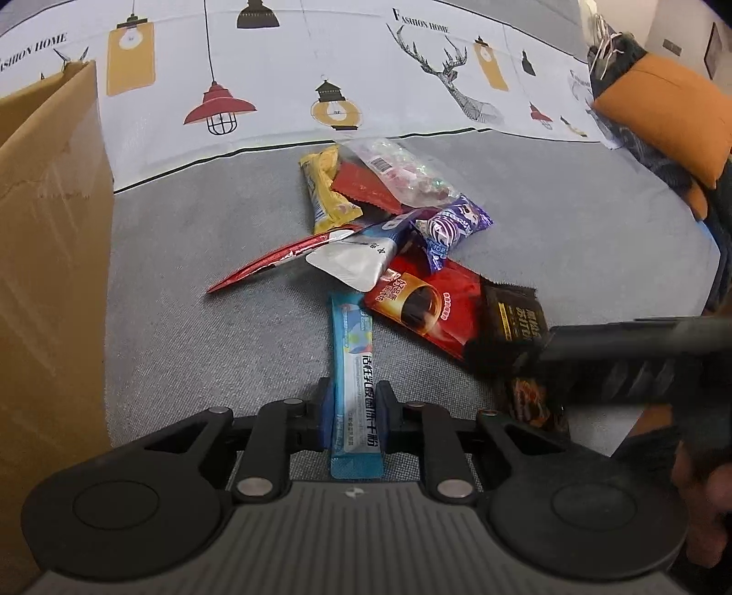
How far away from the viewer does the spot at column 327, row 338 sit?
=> 189 mm.
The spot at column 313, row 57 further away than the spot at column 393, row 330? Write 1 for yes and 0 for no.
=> 1
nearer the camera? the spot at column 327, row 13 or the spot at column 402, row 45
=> That's the spot at column 327, row 13.
